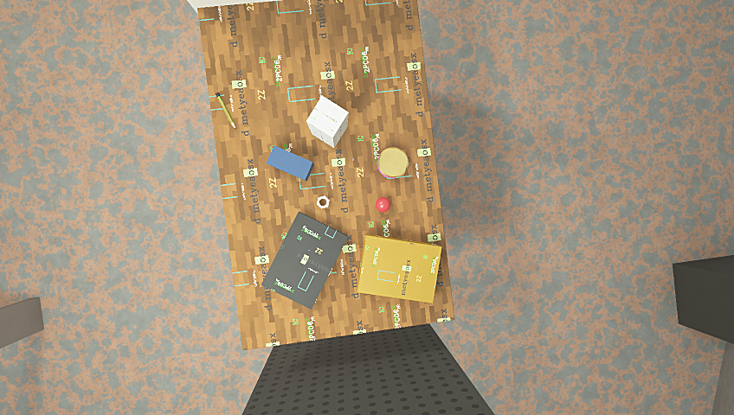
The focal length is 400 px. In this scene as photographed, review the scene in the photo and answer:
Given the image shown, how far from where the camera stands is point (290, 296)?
1.09 meters

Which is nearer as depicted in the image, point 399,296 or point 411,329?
point 399,296

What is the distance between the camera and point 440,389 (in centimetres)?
107.5

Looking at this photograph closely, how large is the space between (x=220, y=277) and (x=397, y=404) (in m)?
1.25

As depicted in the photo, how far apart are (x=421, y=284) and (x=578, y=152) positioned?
146.7 cm

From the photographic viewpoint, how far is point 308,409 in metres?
1.05

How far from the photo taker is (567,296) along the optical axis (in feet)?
6.84

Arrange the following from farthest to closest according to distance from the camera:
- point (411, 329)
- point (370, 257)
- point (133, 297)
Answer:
point (133, 297)
point (411, 329)
point (370, 257)

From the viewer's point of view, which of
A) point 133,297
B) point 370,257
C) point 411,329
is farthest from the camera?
point 133,297

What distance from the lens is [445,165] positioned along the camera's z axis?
202.8cm

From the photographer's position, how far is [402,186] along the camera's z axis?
1134 millimetres

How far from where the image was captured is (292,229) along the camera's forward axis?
3.577 ft

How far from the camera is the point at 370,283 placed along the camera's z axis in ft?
3.52

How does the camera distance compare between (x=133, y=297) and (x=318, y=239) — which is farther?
(x=133, y=297)

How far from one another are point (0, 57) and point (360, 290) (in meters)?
2.12

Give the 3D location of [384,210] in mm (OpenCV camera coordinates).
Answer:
(49, 8, 1097)

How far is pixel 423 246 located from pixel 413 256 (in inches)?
1.52

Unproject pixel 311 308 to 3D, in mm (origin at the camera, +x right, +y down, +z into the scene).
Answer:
(-155, 280, 1098)

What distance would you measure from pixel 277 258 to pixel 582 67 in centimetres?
189.5

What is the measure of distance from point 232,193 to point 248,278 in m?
0.24

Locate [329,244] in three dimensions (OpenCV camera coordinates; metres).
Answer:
(-0.104, 0.102, 1.098)

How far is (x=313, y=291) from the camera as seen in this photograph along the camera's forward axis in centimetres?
109.7
